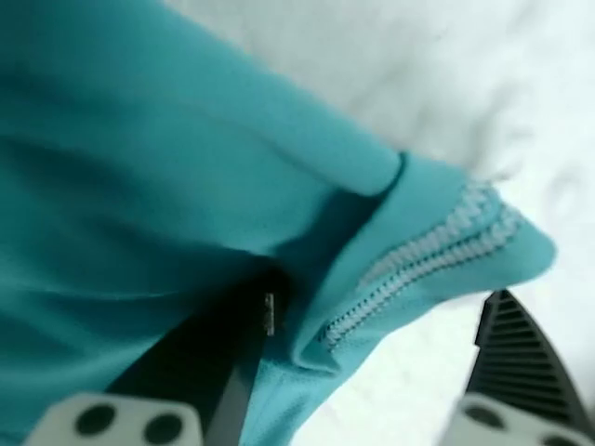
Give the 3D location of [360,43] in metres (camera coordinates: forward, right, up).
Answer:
(0.081, 0.010, 0.035)

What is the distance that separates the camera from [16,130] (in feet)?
0.290

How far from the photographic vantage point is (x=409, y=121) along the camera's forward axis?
0.290ft

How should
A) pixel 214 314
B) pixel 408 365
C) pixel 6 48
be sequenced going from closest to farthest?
pixel 6 48 < pixel 214 314 < pixel 408 365

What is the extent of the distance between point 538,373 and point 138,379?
8.2 centimetres

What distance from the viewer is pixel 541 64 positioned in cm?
8.0

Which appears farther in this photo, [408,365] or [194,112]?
[408,365]

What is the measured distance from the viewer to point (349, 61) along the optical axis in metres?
0.083

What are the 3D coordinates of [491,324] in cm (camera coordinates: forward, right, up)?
(10.2, 4.5, -2.5)

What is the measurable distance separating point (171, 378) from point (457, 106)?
8.0 cm

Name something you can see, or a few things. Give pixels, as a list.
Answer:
- stitched hem [428, 252]

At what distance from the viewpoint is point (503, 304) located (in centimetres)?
10.7

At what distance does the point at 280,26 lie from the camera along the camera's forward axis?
8.1 cm

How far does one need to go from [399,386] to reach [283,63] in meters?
0.108

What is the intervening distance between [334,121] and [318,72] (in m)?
0.010

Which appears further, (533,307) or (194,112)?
(533,307)

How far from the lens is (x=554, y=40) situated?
77 mm

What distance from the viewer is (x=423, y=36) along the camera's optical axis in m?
0.079
